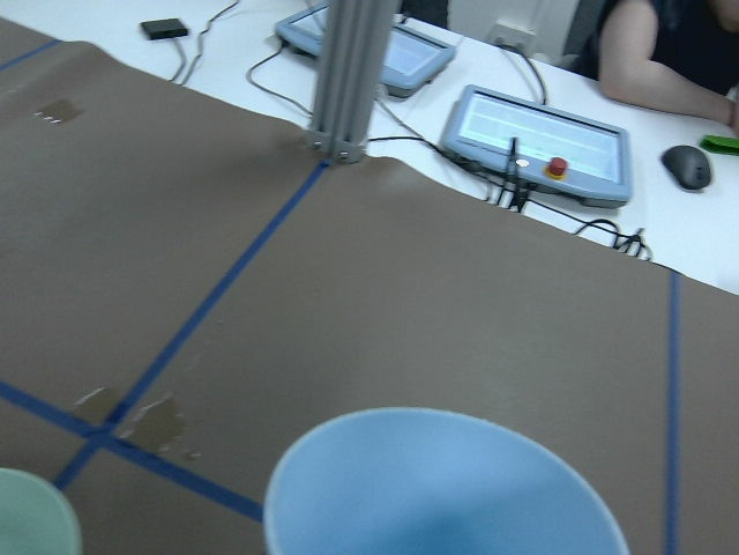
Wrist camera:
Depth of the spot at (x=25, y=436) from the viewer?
34.8 centimeters.

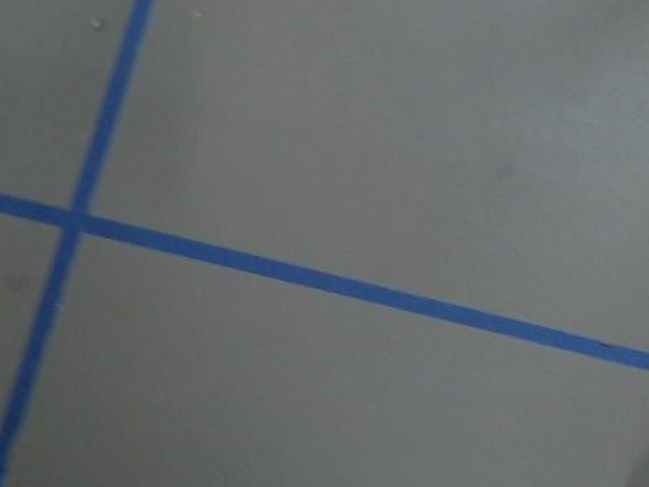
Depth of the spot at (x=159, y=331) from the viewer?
35.5 centimeters.

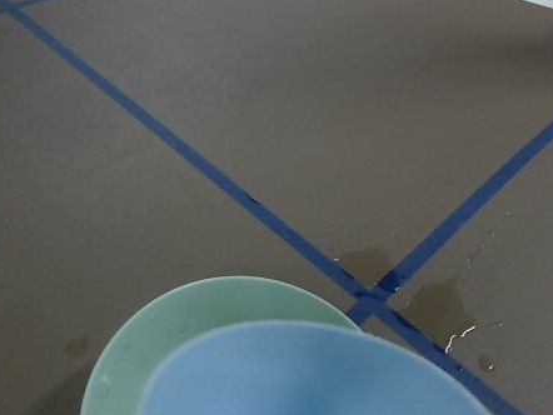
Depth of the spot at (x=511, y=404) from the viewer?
28.2 centimeters.

